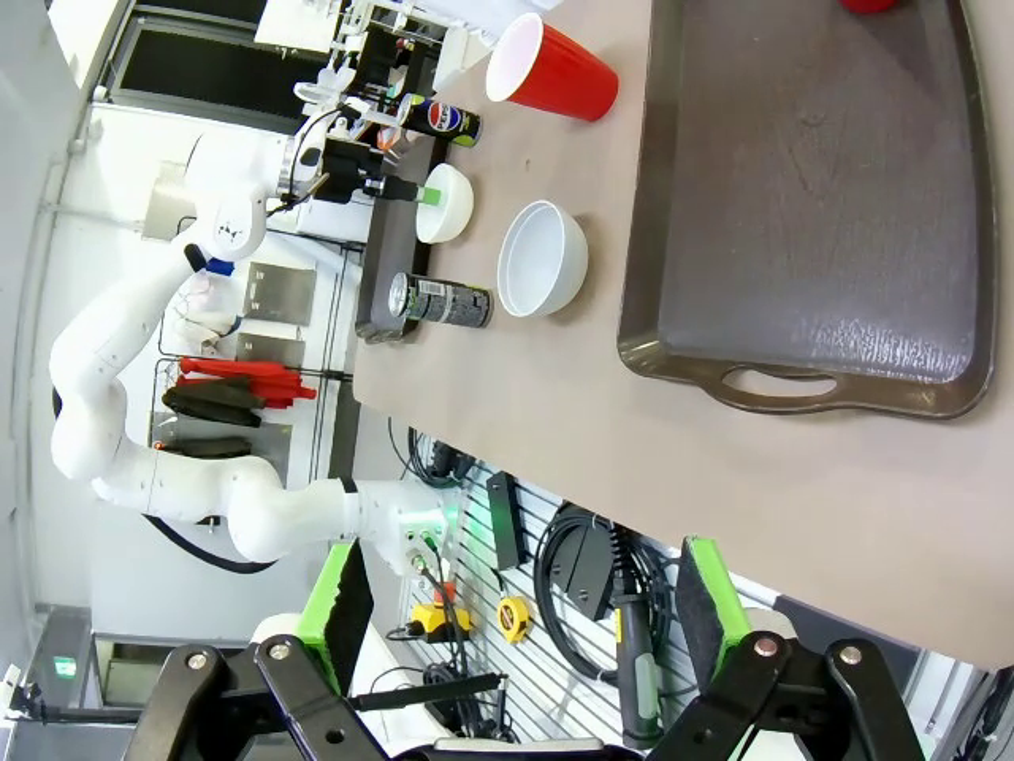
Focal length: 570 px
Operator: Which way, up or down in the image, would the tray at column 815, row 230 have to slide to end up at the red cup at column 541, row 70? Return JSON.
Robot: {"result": "up"}
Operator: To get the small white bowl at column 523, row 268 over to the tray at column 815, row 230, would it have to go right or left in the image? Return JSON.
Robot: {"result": "right"}
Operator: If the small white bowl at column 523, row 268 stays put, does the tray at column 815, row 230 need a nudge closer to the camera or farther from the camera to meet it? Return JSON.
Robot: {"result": "farther"}
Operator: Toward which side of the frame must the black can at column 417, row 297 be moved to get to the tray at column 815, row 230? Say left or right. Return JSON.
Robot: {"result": "right"}
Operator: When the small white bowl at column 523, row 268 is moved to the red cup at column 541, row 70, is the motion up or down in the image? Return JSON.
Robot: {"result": "up"}
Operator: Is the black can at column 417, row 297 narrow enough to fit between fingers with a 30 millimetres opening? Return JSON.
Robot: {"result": false}
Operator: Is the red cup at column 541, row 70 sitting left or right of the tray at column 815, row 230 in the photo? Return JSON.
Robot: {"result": "left"}
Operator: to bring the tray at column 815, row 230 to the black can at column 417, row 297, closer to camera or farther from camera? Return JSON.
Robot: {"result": "farther"}
